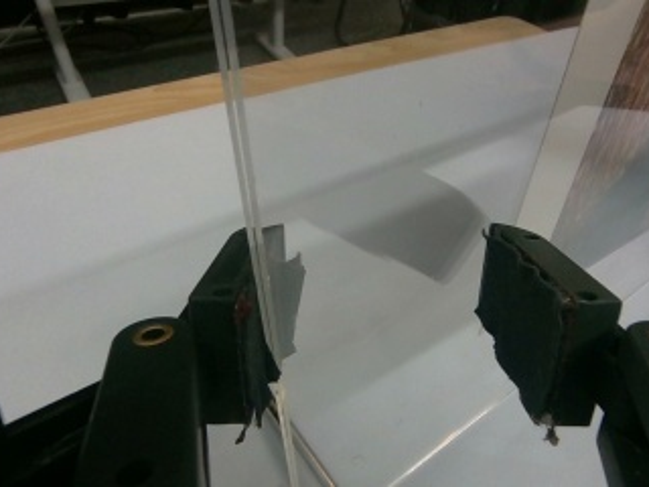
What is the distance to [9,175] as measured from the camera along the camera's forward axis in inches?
10.40

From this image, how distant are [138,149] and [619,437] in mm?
294

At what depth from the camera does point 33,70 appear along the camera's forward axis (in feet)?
5.28

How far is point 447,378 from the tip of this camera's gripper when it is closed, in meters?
0.10

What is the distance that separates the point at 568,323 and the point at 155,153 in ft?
0.90

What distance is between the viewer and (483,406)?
0.605 ft

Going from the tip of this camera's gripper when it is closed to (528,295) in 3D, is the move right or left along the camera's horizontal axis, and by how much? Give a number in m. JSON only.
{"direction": "right", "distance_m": 0.025}

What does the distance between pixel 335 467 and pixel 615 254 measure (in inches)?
8.15

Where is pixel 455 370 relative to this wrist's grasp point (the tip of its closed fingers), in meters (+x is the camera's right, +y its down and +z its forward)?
(0.045, 0.050, 0.083)

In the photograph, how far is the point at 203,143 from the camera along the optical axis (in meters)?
0.30

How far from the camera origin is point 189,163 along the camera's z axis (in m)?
0.28

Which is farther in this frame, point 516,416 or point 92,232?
point 92,232

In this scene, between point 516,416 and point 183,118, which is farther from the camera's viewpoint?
point 183,118

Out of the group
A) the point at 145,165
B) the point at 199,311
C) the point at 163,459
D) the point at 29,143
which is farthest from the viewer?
the point at 29,143

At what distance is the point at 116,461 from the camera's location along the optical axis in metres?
0.05

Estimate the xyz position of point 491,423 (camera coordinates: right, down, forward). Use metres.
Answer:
(0.070, 0.075, 0.180)

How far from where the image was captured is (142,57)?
70.54 inches

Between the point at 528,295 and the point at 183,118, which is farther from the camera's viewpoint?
the point at 183,118

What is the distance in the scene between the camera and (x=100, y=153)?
28.5cm

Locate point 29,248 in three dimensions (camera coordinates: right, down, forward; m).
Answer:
(-0.150, 0.003, 0.228)

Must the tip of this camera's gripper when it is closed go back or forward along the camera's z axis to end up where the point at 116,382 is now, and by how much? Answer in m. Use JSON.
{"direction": "back", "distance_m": 0.052}

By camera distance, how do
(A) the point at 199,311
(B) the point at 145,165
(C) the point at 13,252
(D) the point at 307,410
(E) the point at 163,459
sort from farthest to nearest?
(B) the point at 145,165, (C) the point at 13,252, (D) the point at 307,410, (A) the point at 199,311, (E) the point at 163,459

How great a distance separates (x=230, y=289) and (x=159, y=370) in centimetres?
1.9

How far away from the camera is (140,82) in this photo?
5.441 ft

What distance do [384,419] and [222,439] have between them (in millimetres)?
64

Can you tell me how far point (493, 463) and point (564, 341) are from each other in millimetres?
121

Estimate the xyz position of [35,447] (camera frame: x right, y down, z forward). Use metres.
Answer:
(-0.040, 0.028, 0.063)
